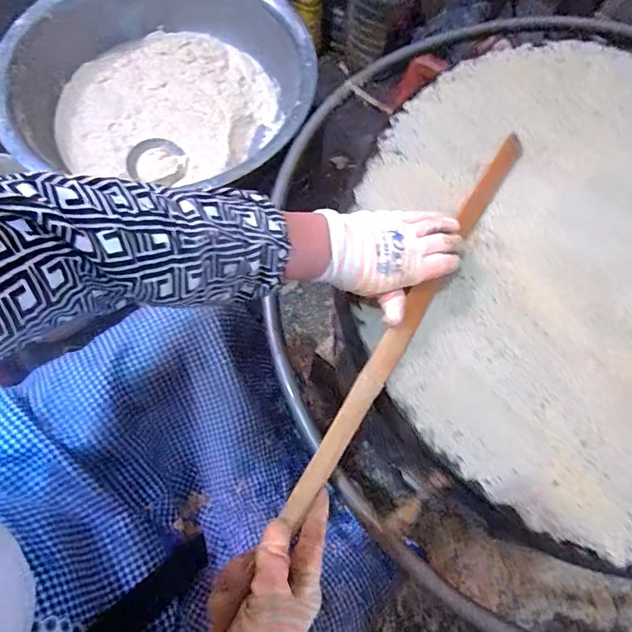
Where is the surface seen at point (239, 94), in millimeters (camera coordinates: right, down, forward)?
(-152, -439, 900)

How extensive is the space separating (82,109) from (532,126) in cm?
80.4

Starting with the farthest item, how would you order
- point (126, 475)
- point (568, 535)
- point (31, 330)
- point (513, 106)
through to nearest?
1. point (513, 106)
2. point (126, 475)
3. point (568, 535)
4. point (31, 330)

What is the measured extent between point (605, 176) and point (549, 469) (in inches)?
13.90

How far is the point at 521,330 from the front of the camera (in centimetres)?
47.8

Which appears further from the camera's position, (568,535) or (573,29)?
(573,29)

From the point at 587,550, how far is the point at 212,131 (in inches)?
33.75

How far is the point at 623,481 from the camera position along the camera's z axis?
428 millimetres

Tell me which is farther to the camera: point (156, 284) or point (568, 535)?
point (568, 535)

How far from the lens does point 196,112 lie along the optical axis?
0.87 meters

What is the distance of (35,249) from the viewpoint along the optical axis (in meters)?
0.24

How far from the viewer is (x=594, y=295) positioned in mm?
493

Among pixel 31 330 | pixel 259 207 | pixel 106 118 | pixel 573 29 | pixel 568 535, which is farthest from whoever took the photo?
pixel 106 118

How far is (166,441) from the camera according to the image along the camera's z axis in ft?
1.65

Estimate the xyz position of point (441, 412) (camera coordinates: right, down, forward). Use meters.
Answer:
(0.123, 0.095, 0.446)

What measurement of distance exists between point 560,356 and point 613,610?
0.72m

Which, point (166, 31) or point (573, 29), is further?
point (166, 31)

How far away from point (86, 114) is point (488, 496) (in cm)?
93.7

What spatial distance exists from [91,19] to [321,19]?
0.59 metres

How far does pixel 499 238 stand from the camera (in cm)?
50.8

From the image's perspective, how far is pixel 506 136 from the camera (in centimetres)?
54.5

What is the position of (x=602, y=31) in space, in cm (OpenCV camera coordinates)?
(42.8, -42.5, 67.7)

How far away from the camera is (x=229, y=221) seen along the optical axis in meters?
0.34
